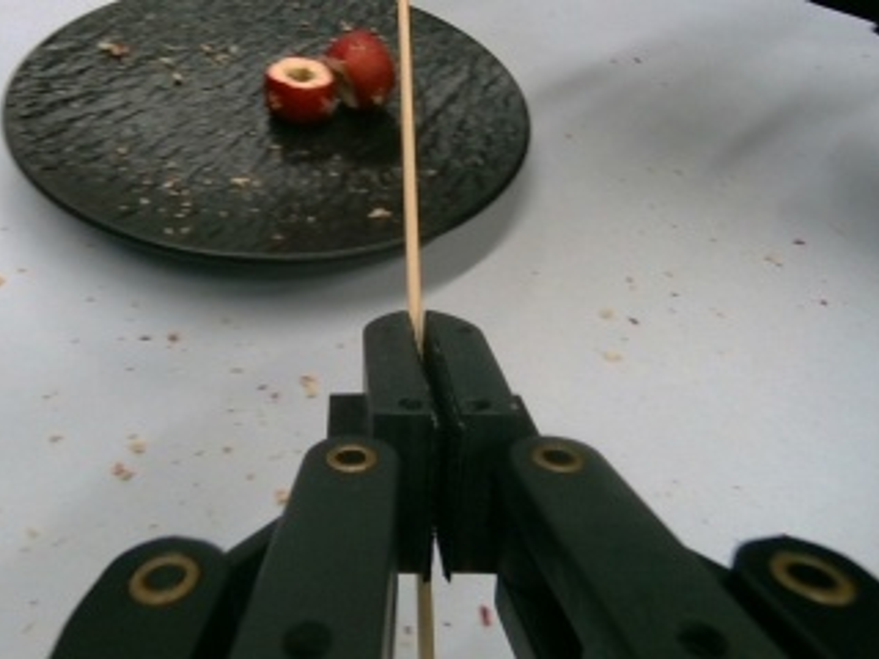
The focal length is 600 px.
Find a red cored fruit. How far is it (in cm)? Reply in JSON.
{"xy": [300, 78], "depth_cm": 25.1}
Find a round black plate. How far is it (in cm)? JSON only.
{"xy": [146, 138], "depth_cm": 23.3}
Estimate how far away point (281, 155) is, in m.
0.237
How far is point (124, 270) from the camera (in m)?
0.204
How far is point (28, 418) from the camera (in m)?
0.166
